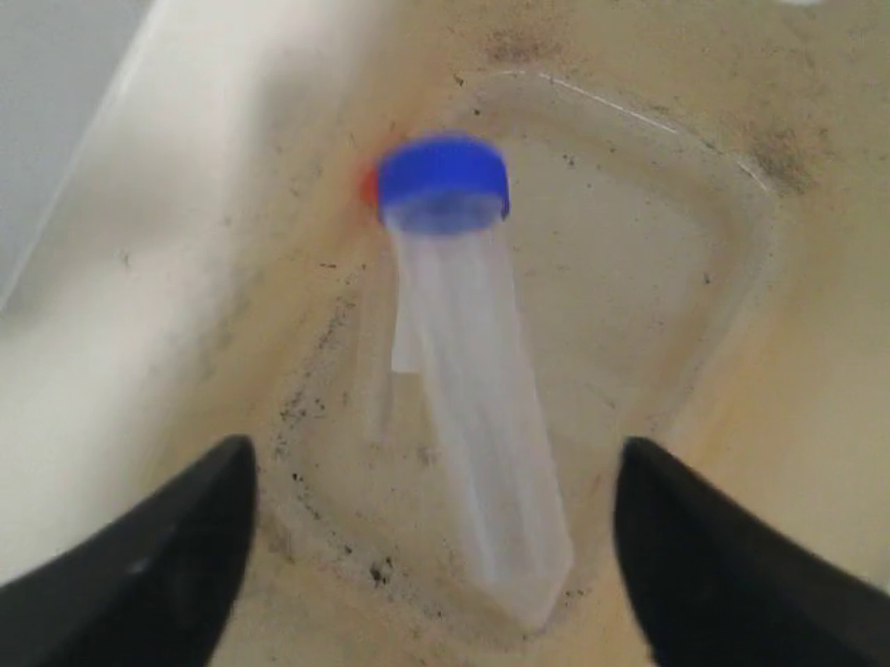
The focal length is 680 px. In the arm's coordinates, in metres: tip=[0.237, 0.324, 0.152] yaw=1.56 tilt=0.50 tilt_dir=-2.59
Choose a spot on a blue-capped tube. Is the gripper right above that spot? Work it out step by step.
Blue-capped tube: pixel (473, 418)
Where the gripper would land: (543, 412)
Gap right in the picture ≈ -0.027 m
Gap up in the picture ≈ -0.004 m
Picture right, in the arm's axes = (cos(yaw), sin(yaw)) = (cos(1.56), sin(1.56)) = (0.011, 1.000)
Picture up, in the arm's axes = (-sin(yaw), cos(yaw)) = (-1.000, 0.011)
Move = gap right · picture right + gap up · picture up = -0.027 · (0.011, 1.000) + (-0.004) · (-1.000, 0.011) = (0.004, -0.027) m
Target = tip + move = (0.237, 0.324) + (0.004, -0.027) = (0.241, 0.297) m
Distance to move = √(0.004² + (-0.027)²) = 0.027 m
Lined up (within 0.02 m)? 0.027 ≥ 0.02, so no
